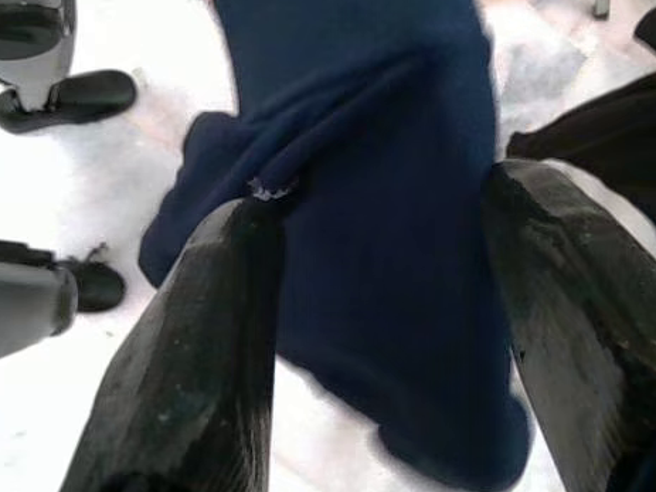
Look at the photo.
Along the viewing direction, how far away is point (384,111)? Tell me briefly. Relative to the camera, point (384,111) sits at a depth of 10.0 cm.
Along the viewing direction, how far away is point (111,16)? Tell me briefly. Relative to the camera, point (111,16) sits at a depth of 81.1 cm.
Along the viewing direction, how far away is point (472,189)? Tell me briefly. Relative to the camera, point (472,189) sits at a depth of 9.6 cm.
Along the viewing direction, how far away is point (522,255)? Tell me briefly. Relative to the camera, point (522,255) sits at a depth of 7.7 cm.
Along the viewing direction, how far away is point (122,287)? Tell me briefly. Relative to the camera, point (122,287) sits at a depth of 76.3 cm.
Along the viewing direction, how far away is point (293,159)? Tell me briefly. Relative to the camera, point (293,159) sits at a depth of 10.7 cm.
